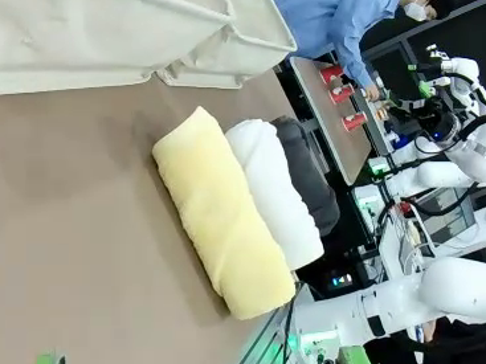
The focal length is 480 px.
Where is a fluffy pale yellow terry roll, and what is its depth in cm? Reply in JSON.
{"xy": [200, 170], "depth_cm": 47.6}
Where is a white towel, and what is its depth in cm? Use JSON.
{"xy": [253, 139], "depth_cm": 61.9}
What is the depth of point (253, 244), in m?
0.483
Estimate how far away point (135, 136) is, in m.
0.497
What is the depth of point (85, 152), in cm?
41.8
